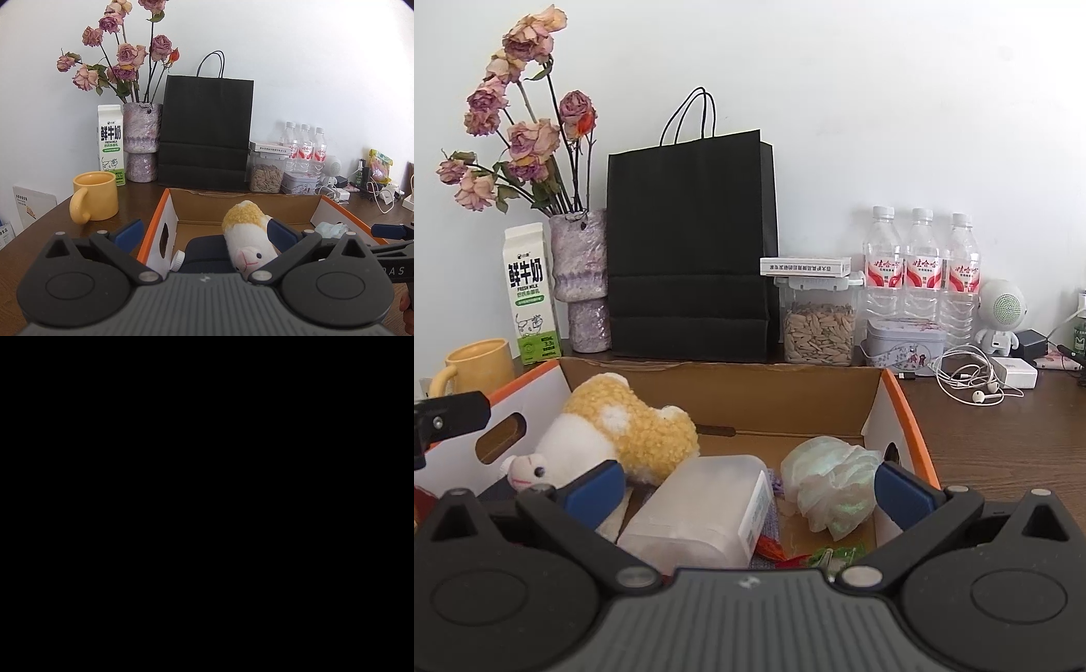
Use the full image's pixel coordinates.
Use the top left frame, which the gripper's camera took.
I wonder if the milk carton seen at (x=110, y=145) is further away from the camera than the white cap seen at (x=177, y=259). yes
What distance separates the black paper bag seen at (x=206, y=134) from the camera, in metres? The black paper bag seen at (x=206, y=134) sits about 0.536 metres away.
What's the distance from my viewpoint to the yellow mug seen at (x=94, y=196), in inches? I'd estimate 12.4 inches.
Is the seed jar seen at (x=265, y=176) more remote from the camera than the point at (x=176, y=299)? yes
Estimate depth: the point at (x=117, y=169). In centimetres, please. Depth: 51.3 centimetres.
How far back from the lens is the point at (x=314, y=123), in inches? Roughly 24.6 inches.
